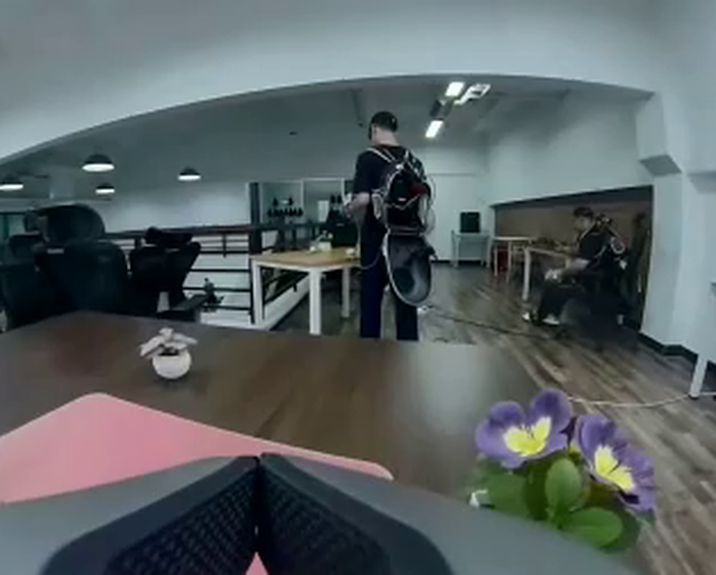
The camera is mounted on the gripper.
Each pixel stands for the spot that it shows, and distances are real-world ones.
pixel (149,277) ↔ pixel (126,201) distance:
441 cm
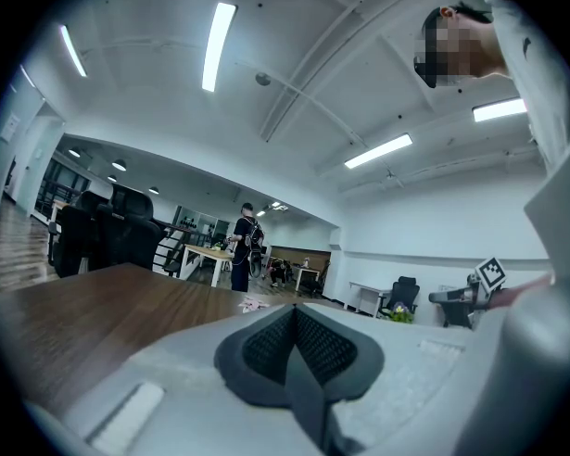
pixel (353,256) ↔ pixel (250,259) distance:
268 cm
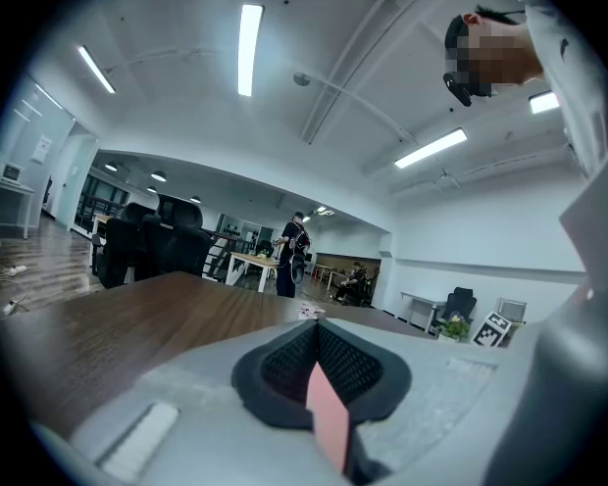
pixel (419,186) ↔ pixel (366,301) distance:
329 cm
